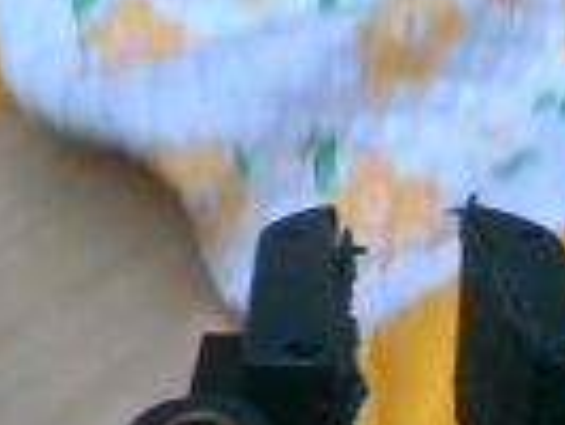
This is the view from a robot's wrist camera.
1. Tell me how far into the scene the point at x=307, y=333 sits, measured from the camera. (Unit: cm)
7.9 centimeters
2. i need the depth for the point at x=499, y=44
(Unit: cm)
23.6 centimeters
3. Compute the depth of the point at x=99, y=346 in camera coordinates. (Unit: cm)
20.2 centimeters
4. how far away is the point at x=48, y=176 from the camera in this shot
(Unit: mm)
227 millimeters
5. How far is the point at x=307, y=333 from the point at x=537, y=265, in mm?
25 millimeters
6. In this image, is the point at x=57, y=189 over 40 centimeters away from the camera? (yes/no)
no
